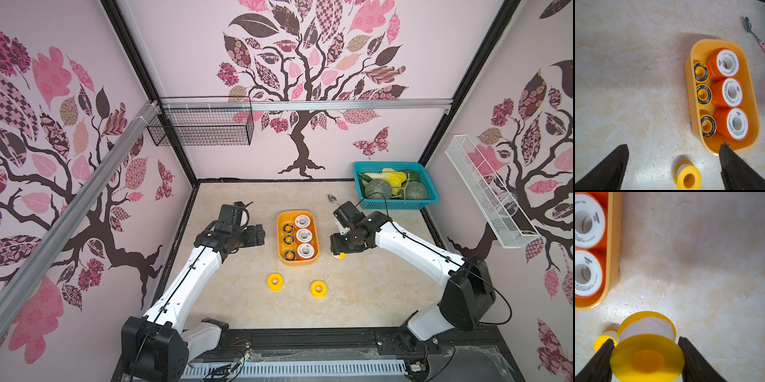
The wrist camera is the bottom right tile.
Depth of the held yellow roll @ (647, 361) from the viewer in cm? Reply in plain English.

Around 7.7 cm.

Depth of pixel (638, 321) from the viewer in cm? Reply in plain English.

Around 8.9 cm.

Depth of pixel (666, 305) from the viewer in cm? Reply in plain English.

Around 21.7 cm.

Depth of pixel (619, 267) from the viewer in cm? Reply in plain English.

Around 19.5 cm.

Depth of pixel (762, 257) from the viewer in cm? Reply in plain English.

Around 21.5 cm.

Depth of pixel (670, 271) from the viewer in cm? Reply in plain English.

Around 20.5 cm.

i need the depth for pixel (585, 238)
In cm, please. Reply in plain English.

Around 13.5 cm.

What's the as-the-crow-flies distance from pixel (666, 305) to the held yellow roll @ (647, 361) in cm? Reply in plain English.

That's roughly 14.1 cm.

